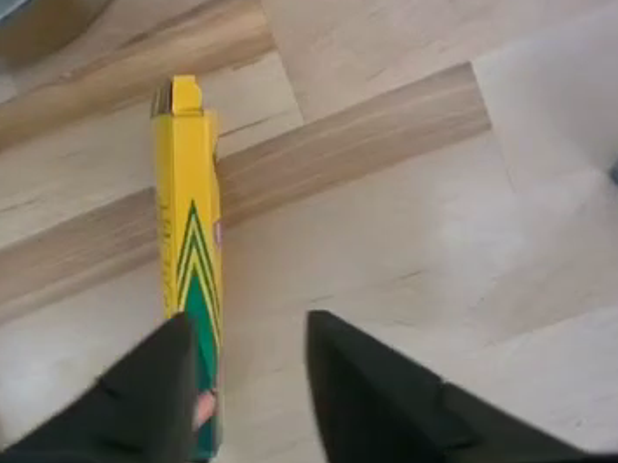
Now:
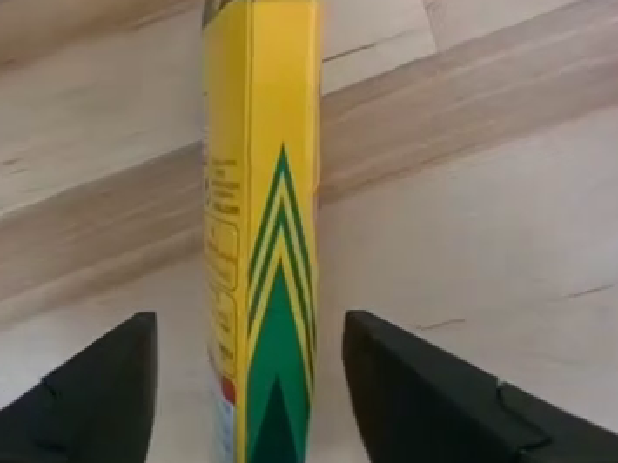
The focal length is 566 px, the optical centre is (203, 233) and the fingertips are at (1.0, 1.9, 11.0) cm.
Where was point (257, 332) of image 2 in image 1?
[184, 305]
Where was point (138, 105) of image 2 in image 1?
[114, 162]
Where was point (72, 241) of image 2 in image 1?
[73, 252]
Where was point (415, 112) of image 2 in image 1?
[294, 162]
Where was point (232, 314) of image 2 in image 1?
[169, 296]
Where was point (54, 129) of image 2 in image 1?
[59, 179]
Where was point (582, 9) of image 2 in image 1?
[393, 96]
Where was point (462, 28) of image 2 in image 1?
[320, 109]
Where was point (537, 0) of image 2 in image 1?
[365, 91]
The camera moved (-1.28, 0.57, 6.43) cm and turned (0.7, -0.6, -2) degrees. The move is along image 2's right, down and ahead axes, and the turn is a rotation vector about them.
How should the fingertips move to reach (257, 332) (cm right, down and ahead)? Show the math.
In image 1: (184, 305)
Lens distortion: small
With the camera's turn undone = (184, 305) rotated by (-0.7, 0.6, 2) degrees = (187, 311)
Shift in x = 187 - 257 = -70 px
Pixels from centre = 187 - 203 = -16 px
Depth = (focal length · move right - pixels from centre · move ahead) / shift = (566 · (-1.28) - (-16) · 6.43) / (-70) = (-724.48 - (-102.88)) / (-70) = -621.6 / (-70) = 8.9 cm
Right of the camera = (x - centre x) · depth / focal length = (257 - 203) · 8.9 / 566 = 0.8 cm
Down from the camera = (y - centre y) · depth / focal length = (332 - 233) · 8.9 / 566 = 1.6 cm
Offset = (right, down, depth) - fingertips = (0.8, 1.6, 8.9) - (1.0, 1.9, 11.0) = (-0.2, -0.3, -2.1) cm
If I closed now, would that point be between the fingertips? maybe
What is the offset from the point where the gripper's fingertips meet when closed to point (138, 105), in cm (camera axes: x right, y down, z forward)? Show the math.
In image 1: (114, 162)
Lens distortion: small
With the camera's turn undone = (114, 162) rotated by (-0.7, 0.6, 2) degrees = (123, 166)
Shift in y = 166 - 105 = 61 px
Pixels from centre = 166 - 233 = -67 px
Depth = (focal length · move down - pixels from centre · move ahead) / shift = (566 · 0.57 - (-67) · 6.43) / 61 = (322.62 - (-430.81)) / 61 = 753.43 / 61 = 12.4 cm
Right of the camera = (x - centre x) · depth / focal length = (138 - 203) · 12.4 / 566 = -1.4 cm
Down from the camera = (y - centre y) · depth / focal length = (105 - 233) · 12.4 / 566 = -2.8 cm
Offset = (right, down, depth) - fingertips = (-1.4, -2.8, 12.4) - (1.0, 1.9, 11.0) = (-2.4, -4.7, 1.4) cm
If I closed now, would that point be between the fingertips? no
